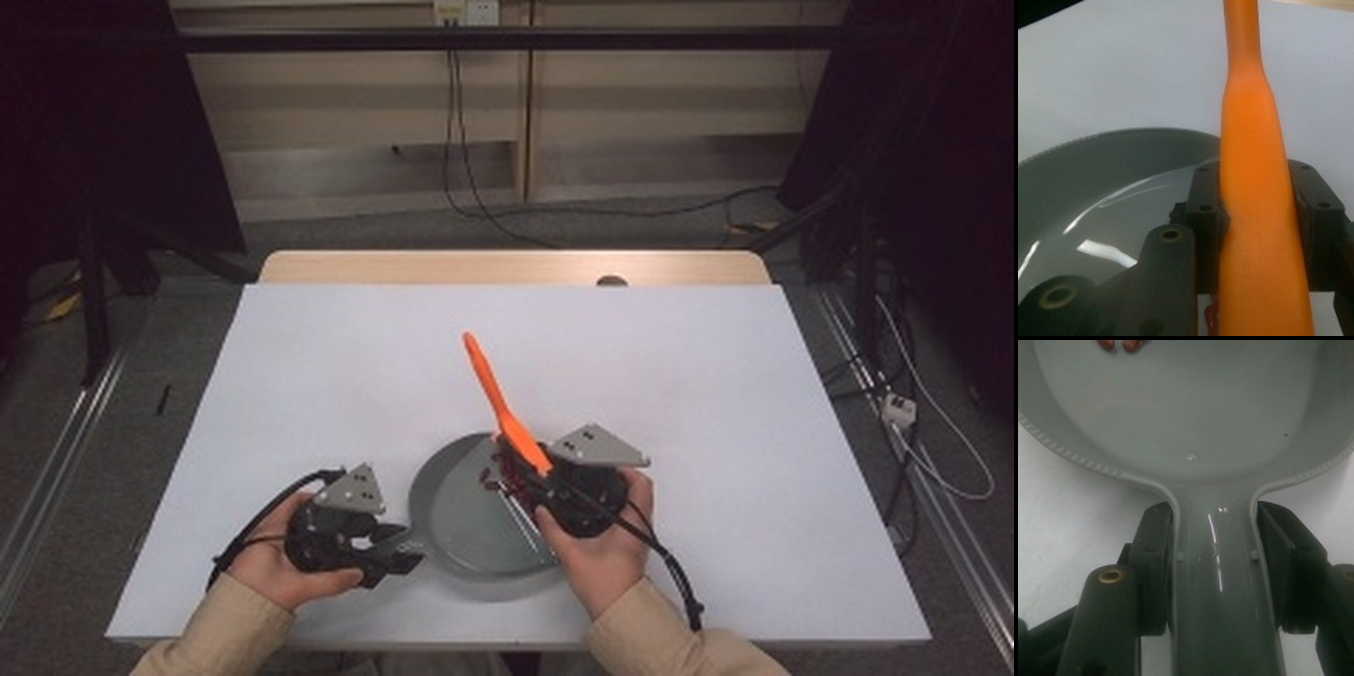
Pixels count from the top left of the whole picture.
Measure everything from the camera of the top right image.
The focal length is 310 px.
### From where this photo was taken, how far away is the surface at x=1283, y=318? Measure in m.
0.066 m

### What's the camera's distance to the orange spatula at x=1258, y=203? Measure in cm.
8.7 cm

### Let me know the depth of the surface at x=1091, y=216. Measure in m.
0.186 m

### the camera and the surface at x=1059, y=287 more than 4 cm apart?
yes

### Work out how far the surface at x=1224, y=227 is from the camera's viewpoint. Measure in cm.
8.3 cm

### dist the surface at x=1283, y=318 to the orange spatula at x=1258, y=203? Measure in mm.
31 mm

